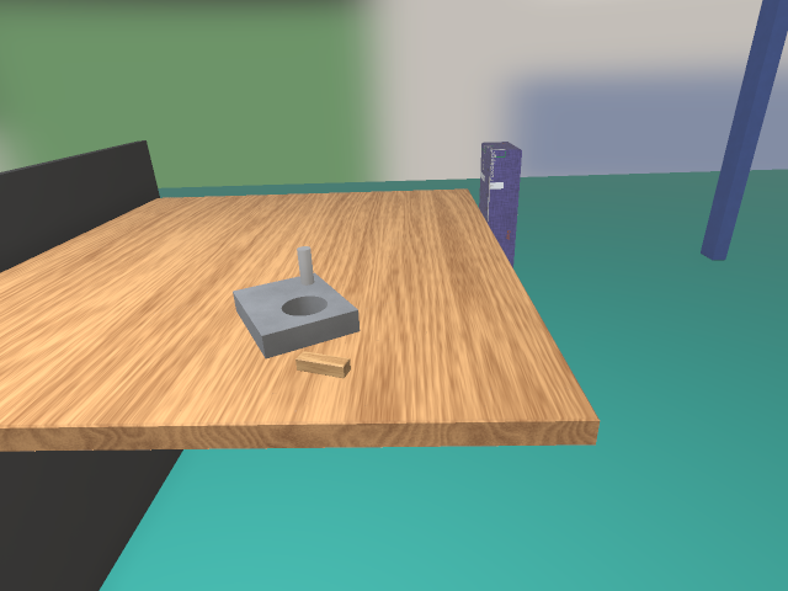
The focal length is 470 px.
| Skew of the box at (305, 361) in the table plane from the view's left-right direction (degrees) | 19 degrees |
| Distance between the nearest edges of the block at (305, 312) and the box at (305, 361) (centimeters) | 2.9 centimetres |
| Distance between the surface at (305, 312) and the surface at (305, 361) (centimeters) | 12.6 centimetres |
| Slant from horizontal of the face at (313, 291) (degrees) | 2 degrees |
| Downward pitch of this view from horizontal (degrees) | 24 degrees |
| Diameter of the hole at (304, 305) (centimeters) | 5.4 centimetres |
